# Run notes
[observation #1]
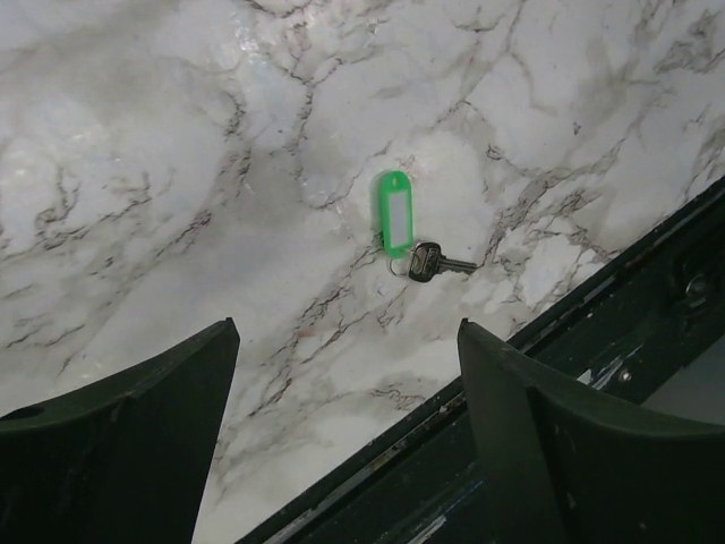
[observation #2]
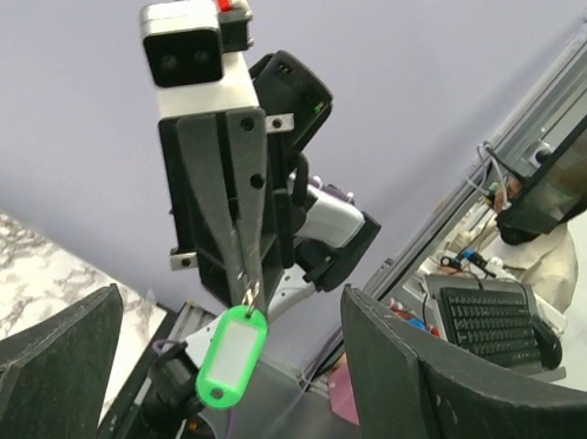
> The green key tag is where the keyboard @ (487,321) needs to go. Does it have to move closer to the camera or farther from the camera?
Closer
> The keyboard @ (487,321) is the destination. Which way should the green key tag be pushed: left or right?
Right
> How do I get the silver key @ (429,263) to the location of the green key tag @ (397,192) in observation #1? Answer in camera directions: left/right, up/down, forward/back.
Left by 2.0 centimetres, up by 3.8 centimetres and back by 2.0 centimetres
